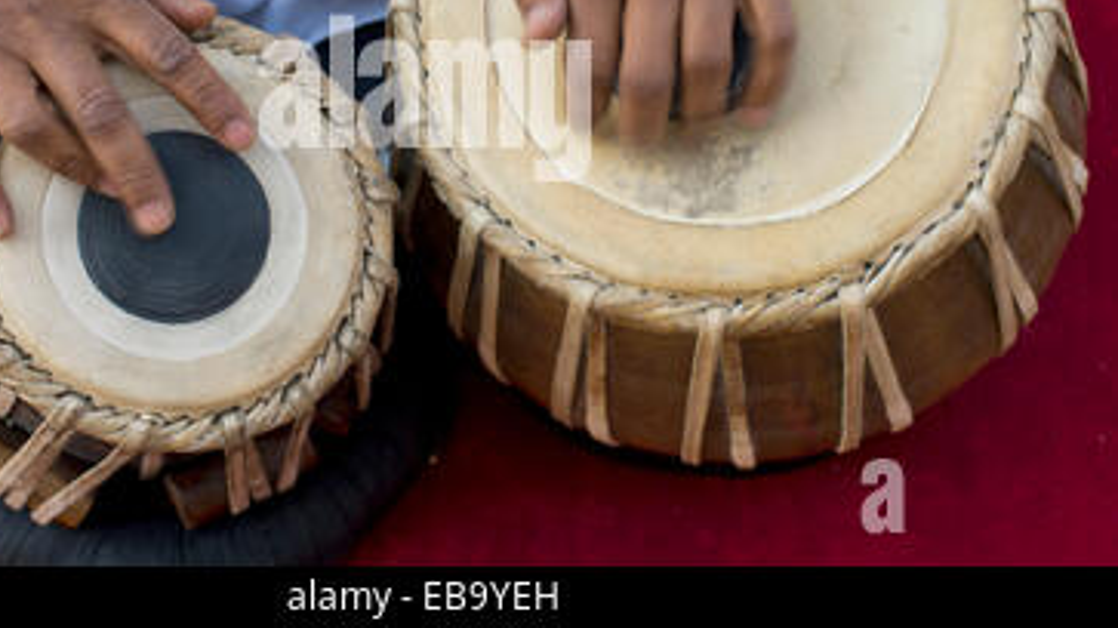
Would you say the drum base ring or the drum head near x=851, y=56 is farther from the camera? The drum base ring.
